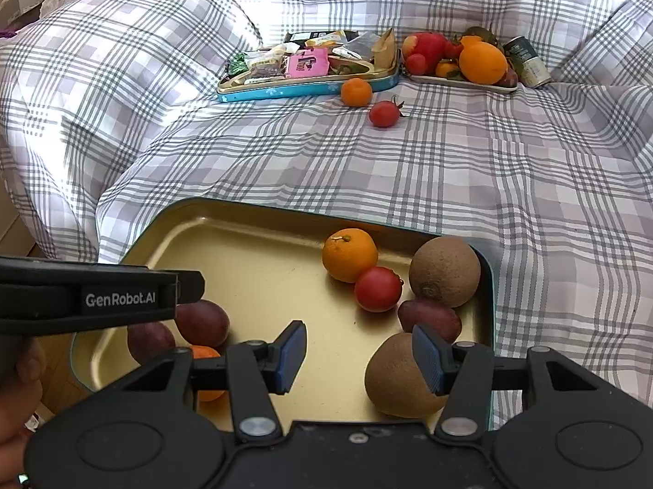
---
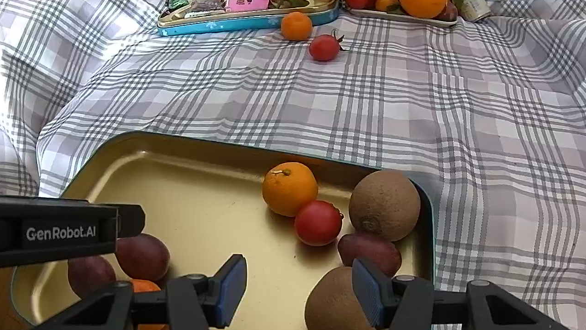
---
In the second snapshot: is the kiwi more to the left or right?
Right.

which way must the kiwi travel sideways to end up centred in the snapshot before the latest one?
Left.

